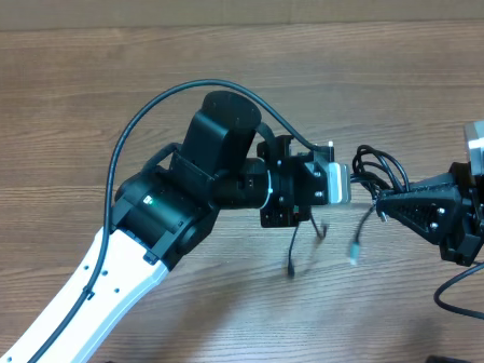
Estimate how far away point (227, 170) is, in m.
0.475
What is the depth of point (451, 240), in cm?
52.0
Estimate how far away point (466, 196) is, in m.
0.501
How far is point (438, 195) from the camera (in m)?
0.509
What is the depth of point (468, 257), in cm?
50.3
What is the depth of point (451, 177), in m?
0.523
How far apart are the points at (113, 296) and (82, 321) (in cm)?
3.1
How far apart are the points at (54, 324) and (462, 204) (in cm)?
39.7
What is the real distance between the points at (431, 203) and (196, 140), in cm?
25.1
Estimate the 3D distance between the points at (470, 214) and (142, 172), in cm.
34.4
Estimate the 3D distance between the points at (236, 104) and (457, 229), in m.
0.272
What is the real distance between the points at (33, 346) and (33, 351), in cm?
0.4
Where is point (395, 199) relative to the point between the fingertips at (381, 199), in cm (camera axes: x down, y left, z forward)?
0.0, -1.1, -1.4
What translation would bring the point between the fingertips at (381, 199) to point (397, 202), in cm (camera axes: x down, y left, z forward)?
0.3, -1.4, -1.2
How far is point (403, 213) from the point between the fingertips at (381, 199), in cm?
2.8
